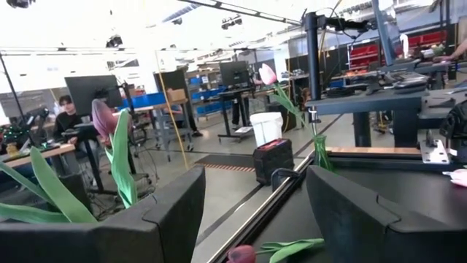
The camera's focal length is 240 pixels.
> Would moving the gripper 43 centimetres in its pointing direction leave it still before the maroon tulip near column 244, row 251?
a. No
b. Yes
a.
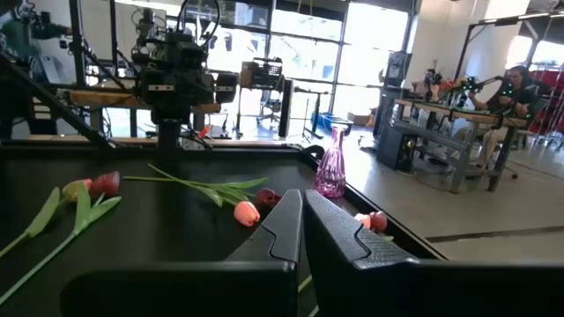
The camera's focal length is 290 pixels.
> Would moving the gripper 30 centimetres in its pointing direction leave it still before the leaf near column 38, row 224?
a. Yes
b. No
b.
